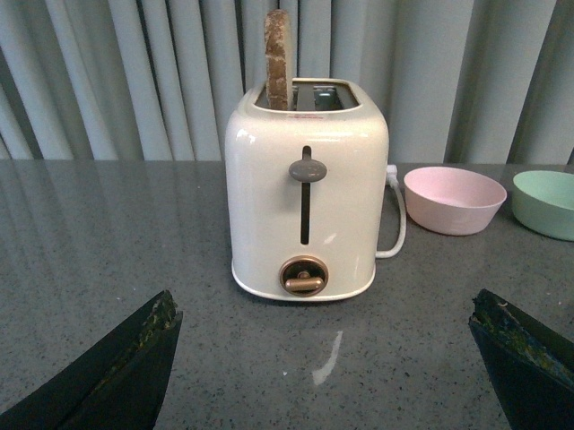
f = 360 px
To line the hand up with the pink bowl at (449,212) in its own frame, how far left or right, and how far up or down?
It's 17.1 centimeters right and 12.0 centimeters down.

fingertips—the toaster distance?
Estimated at 13.4 centimeters.

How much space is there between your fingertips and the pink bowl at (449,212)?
About 33.9 centimeters straight-line.

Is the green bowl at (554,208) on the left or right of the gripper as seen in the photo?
Right.

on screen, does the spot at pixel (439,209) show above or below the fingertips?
In the photo, the spot at pixel (439,209) is above the fingertips.

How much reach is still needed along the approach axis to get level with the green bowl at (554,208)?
26.5 centimeters from the fingertips.

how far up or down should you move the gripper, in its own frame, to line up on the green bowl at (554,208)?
The gripper should go 11.4 centimeters down.

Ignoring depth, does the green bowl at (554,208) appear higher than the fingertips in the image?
Yes.

